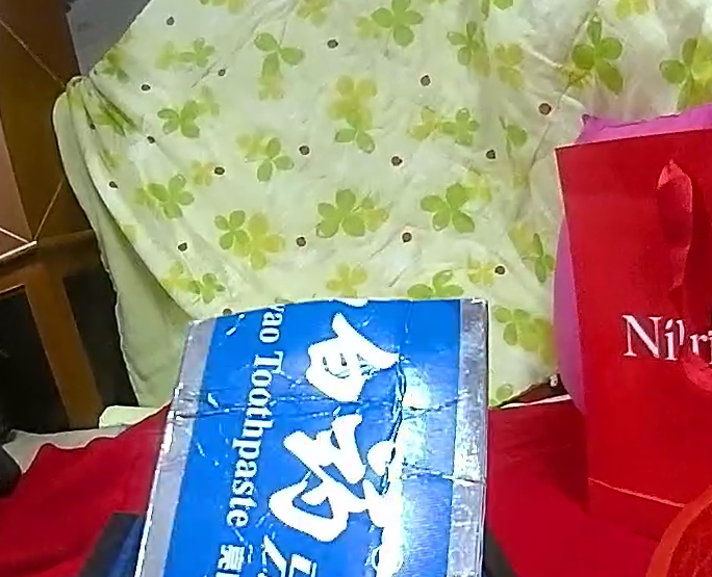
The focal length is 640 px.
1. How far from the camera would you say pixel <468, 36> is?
~1.111 m
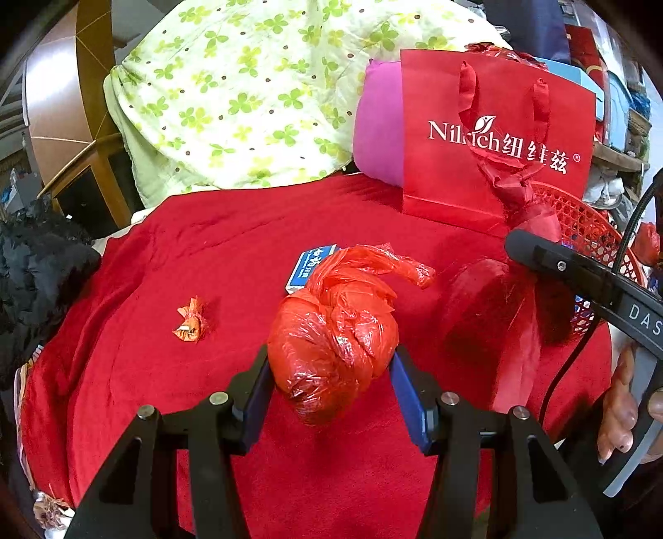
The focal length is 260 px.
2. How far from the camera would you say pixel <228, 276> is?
~0.438 m
